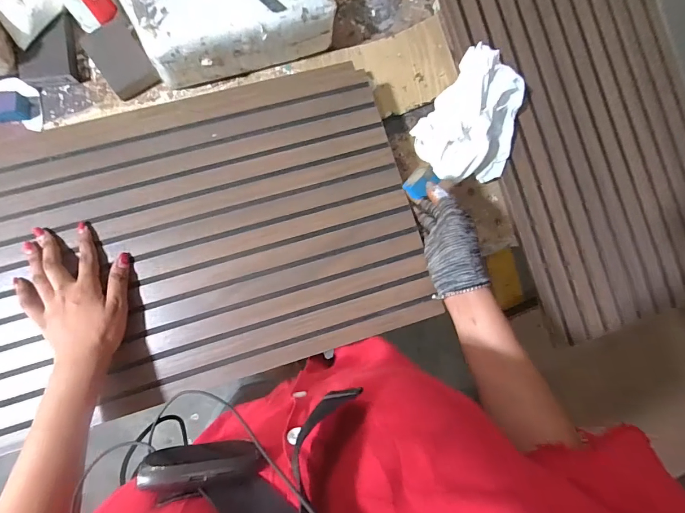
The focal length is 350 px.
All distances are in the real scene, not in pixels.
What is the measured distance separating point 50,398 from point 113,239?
19.7 centimetres

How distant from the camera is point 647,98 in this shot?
613 mm

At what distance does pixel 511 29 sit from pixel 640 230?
404mm

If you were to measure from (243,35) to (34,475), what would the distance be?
55.4 centimetres

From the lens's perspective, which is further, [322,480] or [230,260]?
[230,260]

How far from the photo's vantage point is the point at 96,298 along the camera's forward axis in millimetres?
422

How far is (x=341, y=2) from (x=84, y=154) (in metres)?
0.473

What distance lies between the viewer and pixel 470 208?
590 mm

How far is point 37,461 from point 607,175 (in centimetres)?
84.9

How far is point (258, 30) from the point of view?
486 millimetres

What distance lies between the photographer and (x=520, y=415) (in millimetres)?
367

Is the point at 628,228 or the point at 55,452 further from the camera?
the point at 628,228

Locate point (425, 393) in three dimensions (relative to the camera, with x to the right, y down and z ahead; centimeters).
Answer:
(5.9, 9.7, 25.2)

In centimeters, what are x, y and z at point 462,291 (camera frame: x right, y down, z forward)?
(13.5, 4.0, 39.9)

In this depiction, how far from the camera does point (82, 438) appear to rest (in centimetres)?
36.7

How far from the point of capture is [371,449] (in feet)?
0.689

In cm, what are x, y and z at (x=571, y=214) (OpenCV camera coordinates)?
(37.7, -6.9, 58.1)

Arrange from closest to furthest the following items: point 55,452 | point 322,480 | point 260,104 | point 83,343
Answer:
point 322,480 < point 55,452 < point 83,343 < point 260,104

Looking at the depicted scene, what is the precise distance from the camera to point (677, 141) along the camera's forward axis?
60.3cm

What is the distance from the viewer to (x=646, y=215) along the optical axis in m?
0.601

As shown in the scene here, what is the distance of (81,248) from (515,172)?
0.640 meters

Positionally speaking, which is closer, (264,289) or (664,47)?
(264,289)

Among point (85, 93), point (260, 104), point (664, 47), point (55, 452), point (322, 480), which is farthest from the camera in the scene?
point (664, 47)
